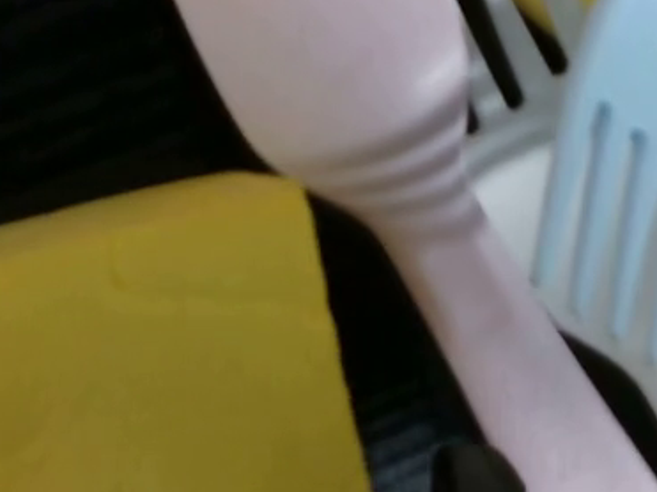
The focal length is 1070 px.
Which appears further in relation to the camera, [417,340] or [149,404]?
[417,340]

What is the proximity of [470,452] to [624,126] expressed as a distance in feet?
0.14

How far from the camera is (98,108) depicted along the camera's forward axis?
0.12m

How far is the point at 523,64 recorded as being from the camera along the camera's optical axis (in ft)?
0.43

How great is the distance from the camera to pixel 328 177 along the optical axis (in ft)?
0.40

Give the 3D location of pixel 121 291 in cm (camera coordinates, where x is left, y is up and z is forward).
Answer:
(2.0, -0.4, 10.0)

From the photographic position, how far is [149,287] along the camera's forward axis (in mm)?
101

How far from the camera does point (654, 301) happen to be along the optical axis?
0.14 m

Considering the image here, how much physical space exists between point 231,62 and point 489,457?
5.0cm

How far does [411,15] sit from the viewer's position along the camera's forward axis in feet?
0.39

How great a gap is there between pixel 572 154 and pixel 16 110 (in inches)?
2.54

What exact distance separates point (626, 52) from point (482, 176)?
0.068ft

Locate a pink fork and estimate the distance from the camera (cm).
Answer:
(385,142), 12.0 cm

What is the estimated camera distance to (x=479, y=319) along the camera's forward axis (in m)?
0.13

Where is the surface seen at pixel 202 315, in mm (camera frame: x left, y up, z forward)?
(12, -7, 102)

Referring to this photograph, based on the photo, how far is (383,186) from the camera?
0.12m
